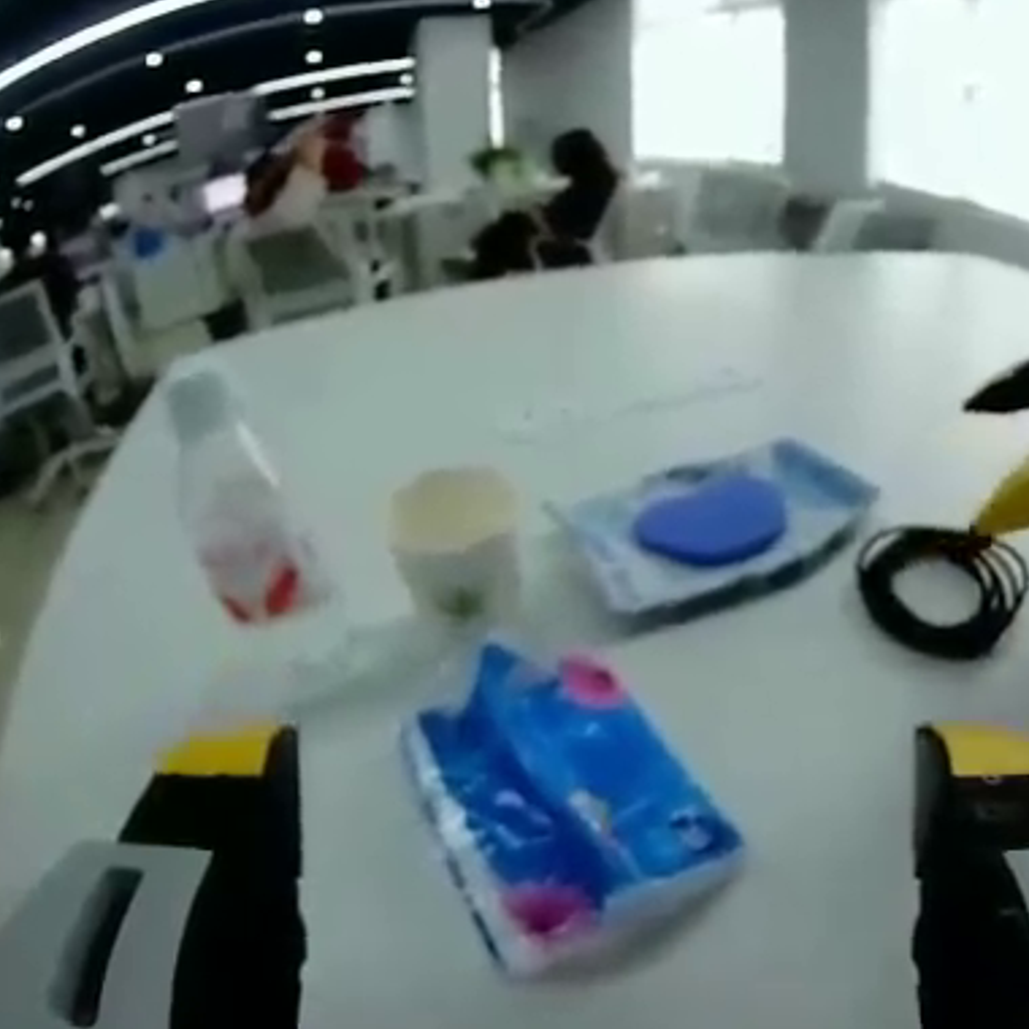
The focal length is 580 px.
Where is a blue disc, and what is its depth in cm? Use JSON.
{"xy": [727, 518], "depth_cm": 36.7}
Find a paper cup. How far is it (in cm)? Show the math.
Pixel: (456, 515)
Edge pixels: (391, 549), (515, 544)
Size in the image = √((515 - 391)² + (549 - 544)²) = 124 px
True size ≈ 5.7 cm
Distance from the camera = focal length × true size / size in the image = 580 × 5.7 / 124 = 26.7 cm
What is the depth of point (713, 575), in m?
0.33
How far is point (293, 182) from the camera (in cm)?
158.0
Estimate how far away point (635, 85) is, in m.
3.71
